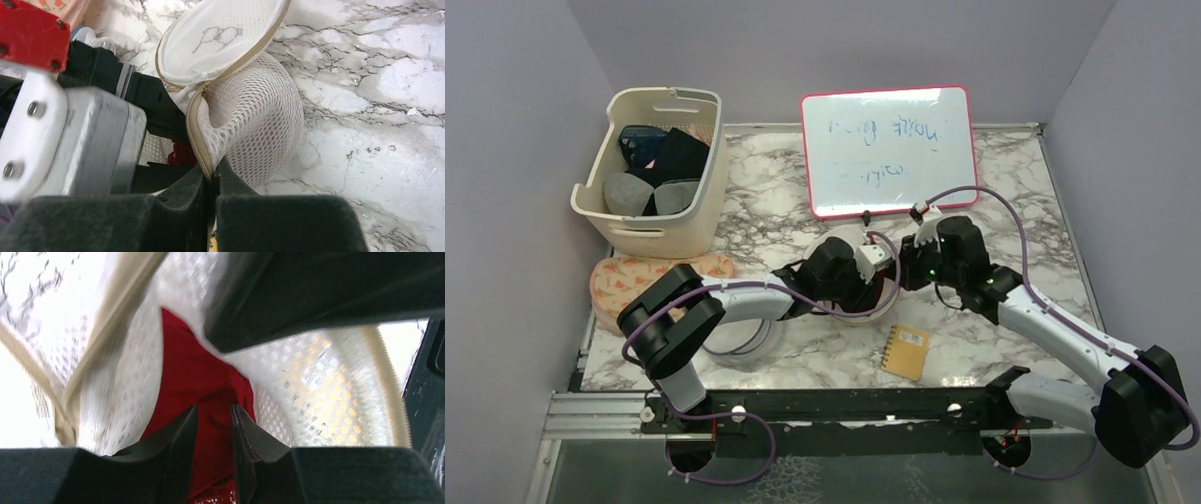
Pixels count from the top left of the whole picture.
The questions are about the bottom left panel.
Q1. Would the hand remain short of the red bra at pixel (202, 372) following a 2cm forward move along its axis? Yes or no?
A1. Yes

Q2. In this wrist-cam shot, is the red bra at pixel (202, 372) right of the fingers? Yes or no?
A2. No

